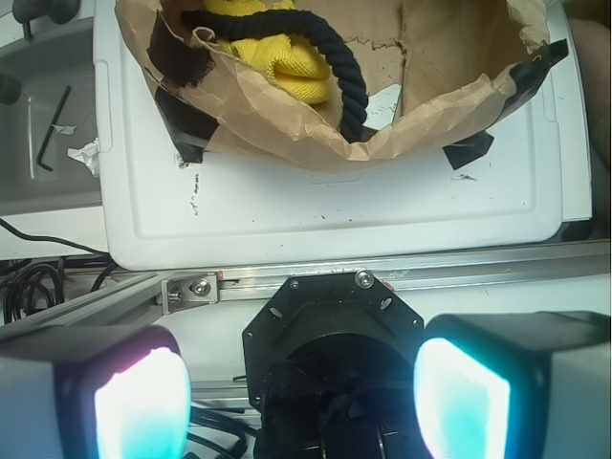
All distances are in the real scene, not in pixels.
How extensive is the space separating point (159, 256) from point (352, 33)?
0.904 ft

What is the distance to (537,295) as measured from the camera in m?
0.279

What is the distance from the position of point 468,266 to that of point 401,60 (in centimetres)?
19.8

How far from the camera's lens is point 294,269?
290 millimetres

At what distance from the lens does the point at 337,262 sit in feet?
0.941

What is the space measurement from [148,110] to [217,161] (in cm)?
8.8

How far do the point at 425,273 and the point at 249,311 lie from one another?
16.7 centimetres

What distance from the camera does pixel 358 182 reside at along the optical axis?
28.6 centimetres

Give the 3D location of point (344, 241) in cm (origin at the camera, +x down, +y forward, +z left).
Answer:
(0.7, 28.6, -4.9)

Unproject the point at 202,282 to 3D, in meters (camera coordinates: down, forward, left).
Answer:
(0.044, 0.287, 0.081)

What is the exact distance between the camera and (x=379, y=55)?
0.282 meters

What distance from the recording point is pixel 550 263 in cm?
27.6

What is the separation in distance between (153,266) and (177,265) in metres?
0.025

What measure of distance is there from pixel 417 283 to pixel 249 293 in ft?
0.507

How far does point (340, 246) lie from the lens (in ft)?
0.939

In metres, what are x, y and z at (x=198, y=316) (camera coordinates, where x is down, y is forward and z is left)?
(0.081, 0.304, 0.090)

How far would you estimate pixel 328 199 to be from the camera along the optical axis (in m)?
0.288

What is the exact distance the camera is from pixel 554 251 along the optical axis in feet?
0.901
